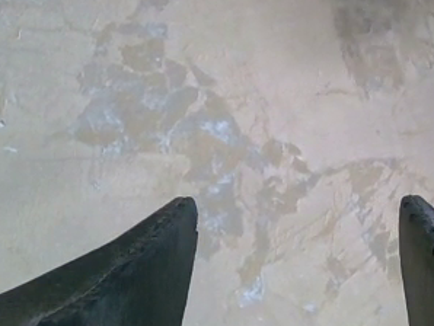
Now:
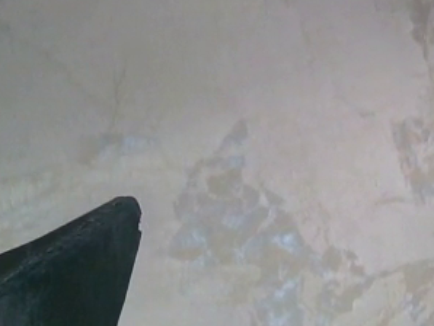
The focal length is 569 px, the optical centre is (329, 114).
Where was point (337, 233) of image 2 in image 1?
[277, 124]
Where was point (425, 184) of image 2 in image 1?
[369, 77]
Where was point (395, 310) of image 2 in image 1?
[342, 212]
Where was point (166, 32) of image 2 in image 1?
out of view
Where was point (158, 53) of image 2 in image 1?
out of view
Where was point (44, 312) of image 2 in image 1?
on the gripper
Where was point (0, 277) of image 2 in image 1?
on the gripper
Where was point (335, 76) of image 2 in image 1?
out of view
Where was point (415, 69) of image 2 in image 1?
out of view
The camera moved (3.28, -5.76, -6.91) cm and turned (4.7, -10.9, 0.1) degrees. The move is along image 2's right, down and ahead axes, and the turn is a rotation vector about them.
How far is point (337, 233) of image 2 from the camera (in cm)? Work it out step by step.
In image 1: (277, 124)
Lens distortion: small
With the camera's turn undone = (277, 124) rotated by (-4.7, 10.9, -0.1) degrees = (386, 171)
Shift in y = 171 − 233 = -62 px
Pixels from centre = 171 − 114 = 57 px
Depth = (focal length × move down − pixels from centre × move ahead) / shift = (569 × (-5.76) − 57 × (-6.91)) / (-62) = (-3277.44 − (-393.87)) / (-62) = -2883.57 / (-62) = 46.5 cm
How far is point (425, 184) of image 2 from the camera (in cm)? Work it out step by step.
In image 1: (369, 77)
Lens distortion: small
With the camera's turn undone = (369, 77) rotated by (-4.7, 10.9, -0.1) degrees = (480, 123)
Shift in y = 123 − 184 = -61 px
Pixels from centre = 123 − 114 = 9 px
Depth = (focal length × move down − pixels from centre × move ahead) / shift = (569 × (-5.76) − 9 × (-6.91)) / (-61) = (-3277.44 − (-62.19)) / (-61) = -3215.25 / (-61) = 52.7 cm
